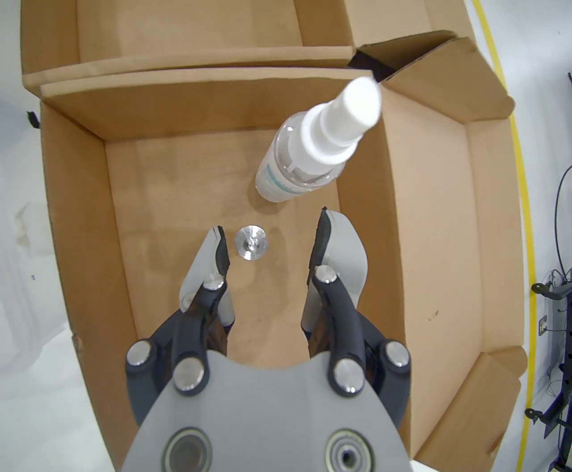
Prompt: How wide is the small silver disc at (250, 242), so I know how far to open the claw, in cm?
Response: 3 centimetres.

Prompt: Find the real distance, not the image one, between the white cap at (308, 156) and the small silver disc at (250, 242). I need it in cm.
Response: 12 centimetres.

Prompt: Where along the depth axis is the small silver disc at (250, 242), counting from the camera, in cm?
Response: 20 centimetres.

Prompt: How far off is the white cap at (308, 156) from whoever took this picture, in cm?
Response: 9 centimetres.

